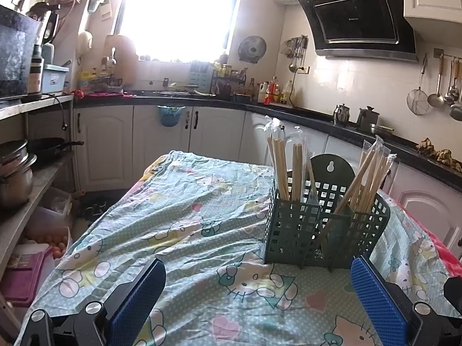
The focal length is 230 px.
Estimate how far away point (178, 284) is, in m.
0.257
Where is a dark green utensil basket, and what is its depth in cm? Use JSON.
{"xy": [295, 226], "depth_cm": 30.6}
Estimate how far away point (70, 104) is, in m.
0.943
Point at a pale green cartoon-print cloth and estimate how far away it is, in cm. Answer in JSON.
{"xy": [243, 343], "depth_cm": 20.3}
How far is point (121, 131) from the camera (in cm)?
124.6
